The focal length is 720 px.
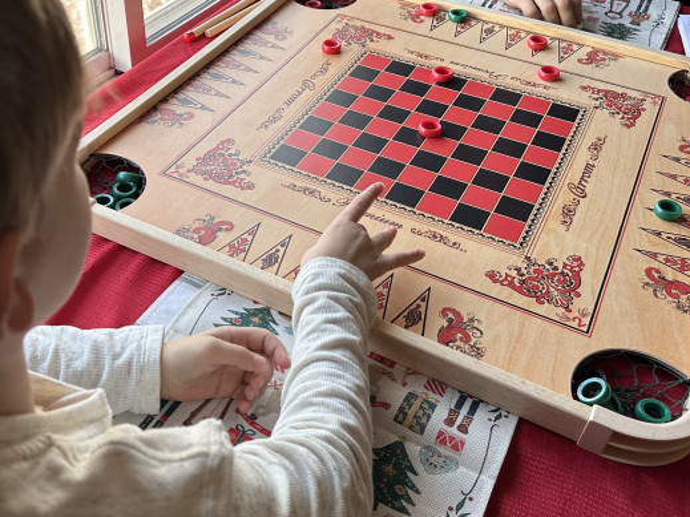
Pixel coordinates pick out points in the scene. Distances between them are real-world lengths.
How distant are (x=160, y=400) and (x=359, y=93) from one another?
2.05 ft

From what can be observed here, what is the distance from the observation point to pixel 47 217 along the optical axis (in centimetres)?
44

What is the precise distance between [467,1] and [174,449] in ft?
3.95

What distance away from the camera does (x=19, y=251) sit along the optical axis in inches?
16.1

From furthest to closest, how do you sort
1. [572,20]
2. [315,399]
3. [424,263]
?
[572,20], [424,263], [315,399]

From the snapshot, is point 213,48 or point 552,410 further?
point 213,48

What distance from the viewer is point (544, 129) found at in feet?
3.64

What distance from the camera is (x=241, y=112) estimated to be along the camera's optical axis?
111cm

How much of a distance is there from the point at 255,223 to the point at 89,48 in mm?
879

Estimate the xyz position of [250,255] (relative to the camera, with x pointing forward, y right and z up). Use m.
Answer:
(0.88, -0.12, 0.00)

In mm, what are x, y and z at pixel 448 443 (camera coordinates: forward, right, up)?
(744, 103, -186)

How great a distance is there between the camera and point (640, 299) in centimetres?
87

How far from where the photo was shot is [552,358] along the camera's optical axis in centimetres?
80

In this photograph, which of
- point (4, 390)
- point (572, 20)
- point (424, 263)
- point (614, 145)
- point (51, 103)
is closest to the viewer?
point (51, 103)

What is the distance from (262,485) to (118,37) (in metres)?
1.25

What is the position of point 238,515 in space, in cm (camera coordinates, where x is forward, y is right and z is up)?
(51, -8, -18)

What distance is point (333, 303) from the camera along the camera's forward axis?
29.8 inches

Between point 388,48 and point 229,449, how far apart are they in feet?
3.00

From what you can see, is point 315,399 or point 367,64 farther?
point 367,64

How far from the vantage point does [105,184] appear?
100 centimetres

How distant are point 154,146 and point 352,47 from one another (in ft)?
1.39

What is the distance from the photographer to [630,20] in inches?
56.8

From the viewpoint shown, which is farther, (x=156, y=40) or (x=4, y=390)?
(x=156, y=40)
